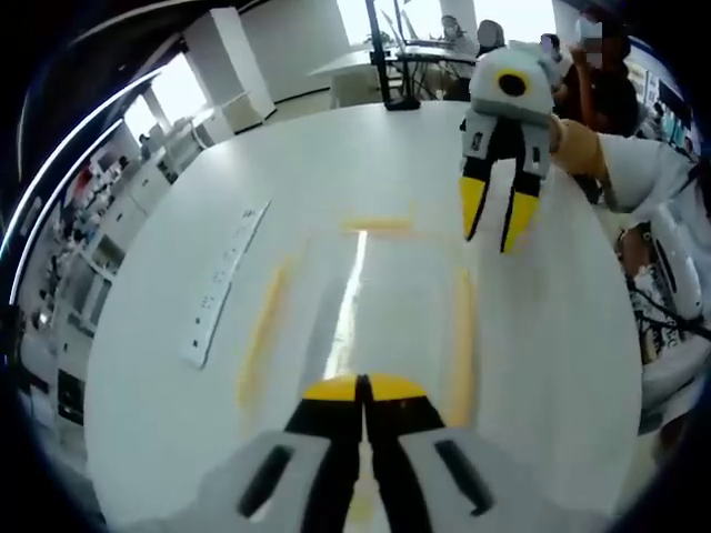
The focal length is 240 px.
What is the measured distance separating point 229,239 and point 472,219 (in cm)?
35.8

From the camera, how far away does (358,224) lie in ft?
0.985

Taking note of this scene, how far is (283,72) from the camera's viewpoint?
3.326m

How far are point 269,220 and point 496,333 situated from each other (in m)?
0.345

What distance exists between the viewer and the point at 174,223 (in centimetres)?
45.1

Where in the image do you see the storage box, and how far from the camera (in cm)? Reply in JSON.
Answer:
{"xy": [356, 311], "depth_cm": 23.5}

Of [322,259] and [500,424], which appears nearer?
[500,424]

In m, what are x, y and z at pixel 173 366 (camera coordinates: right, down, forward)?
(-0.269, 0.144, 0.233)

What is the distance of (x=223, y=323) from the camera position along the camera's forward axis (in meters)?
0.257

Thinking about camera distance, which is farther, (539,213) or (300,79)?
(300,79)

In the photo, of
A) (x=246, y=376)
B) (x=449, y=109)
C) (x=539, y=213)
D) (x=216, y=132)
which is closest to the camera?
(x=246, y=376)

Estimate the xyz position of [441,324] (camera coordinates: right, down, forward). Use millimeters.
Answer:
(77, 55, 208)

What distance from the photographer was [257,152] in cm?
54.1

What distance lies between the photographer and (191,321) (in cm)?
27.0

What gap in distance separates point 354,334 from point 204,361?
200mm

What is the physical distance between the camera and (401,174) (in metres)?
0.344

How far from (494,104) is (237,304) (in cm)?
35.9

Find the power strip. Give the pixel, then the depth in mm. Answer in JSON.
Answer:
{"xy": [222, 283], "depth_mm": 296}

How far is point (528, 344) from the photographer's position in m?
0.174

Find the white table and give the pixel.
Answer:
[144,366]
